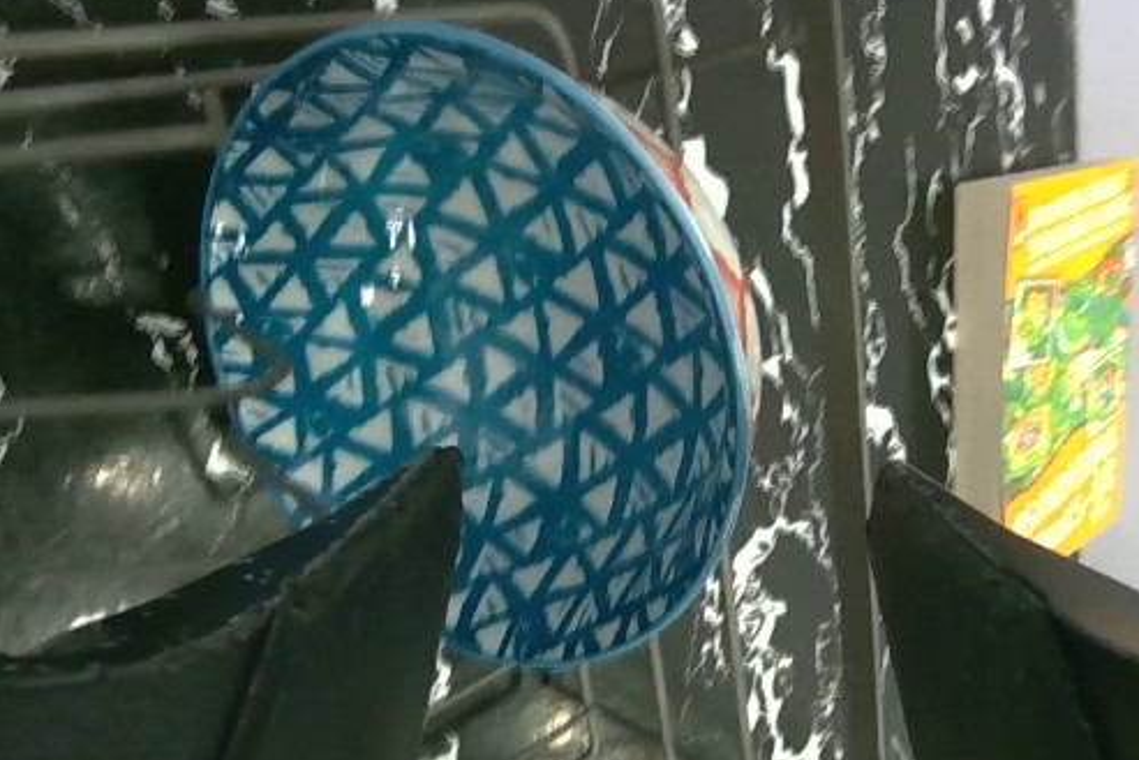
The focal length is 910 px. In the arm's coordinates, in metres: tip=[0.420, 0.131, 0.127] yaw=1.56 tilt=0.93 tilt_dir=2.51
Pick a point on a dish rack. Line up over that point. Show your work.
Dish rack: at (75, 146)
Where the gripper would land: (661, 481)
Gap right in the image ≈ -0.068 m
Gap up in the image ≈ 0.058 m
Image right, in the arm's axes = (cos(yaw), sin(yaw)) = (cos(1.56), sin(1.56)) = (0.011, 1.000)
Image up, in the arm's axes = (-sin(yaw), cos(yaw)) = (-1.000, 0.011)
Move = gap right × image right + gap up × image up = -0.068 × (0.011, 1.000) + 0.058 × (-1.000, 0.011) = (-0.059, -0.067) m
Goal = tip + move = (0.420, 0.131) + (-0.059, -0.067) = (0.361, 0.064) m
Distance to move = √((-0.059)² + (-0.067)²) = 0.089 m
Lined up before moving (within 0.02 m)? 0.089 ≥ 0.02, so no
